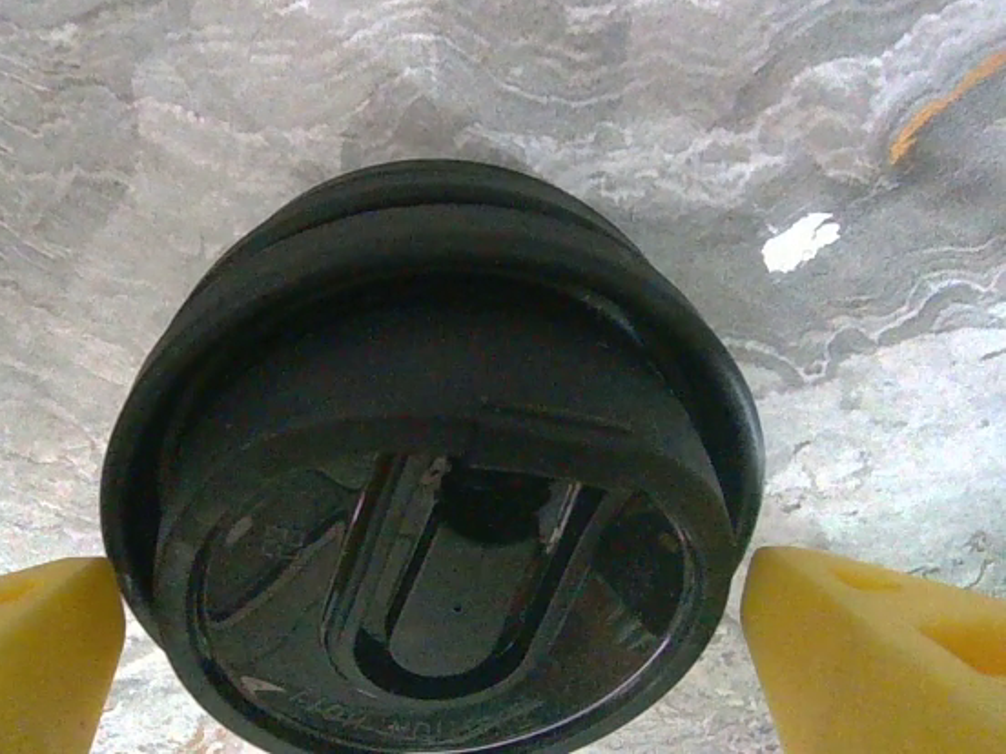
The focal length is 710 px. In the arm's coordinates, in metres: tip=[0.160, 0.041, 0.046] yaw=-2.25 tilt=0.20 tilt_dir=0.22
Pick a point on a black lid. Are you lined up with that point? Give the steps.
Black lid: pixel (432, 481)
Going straight down, the gripper lands at: (433, 587)
Error right in the image ≈ 0.002 m
Error up in the image ≈ 0.023 m
Image right, in the arm's axes = (cos(yaw), sin(yaw)) = (cos(-2.25), sin(-2.25)) = (-0.628, -0.778)
Image up, in the arm's axes = (-sin(yaw), cos(yaw)) = (0.778, -0.628)
Move = error right * image right + error up * image up = 0.002 * (-0.628, -0.778) + 0.023 * (0.778, -0.628) = (0.017, -0.016) m
Goal = tip + move = (0.160, 0.041) + (0.017, -0.016) = (0.177, 0.025) m
Distance to move = sqrt(0.017^2 + (-0.016)^2) = 0.023 m
Lined up (within 0.02 m)? 0.023 >= 0.02, so no
